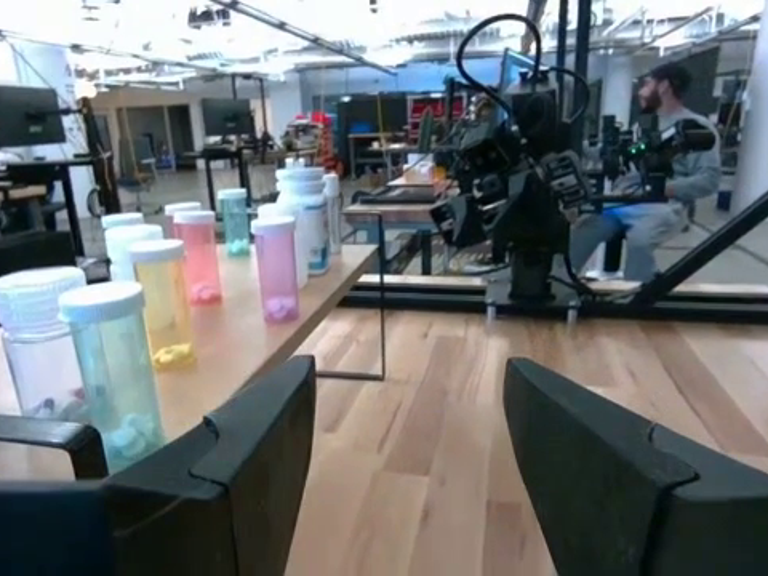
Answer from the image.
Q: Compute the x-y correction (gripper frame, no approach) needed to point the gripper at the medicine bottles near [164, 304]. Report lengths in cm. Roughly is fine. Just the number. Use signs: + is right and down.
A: [-11, 4]
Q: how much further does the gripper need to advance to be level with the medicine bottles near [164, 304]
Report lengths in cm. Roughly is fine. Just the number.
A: 14
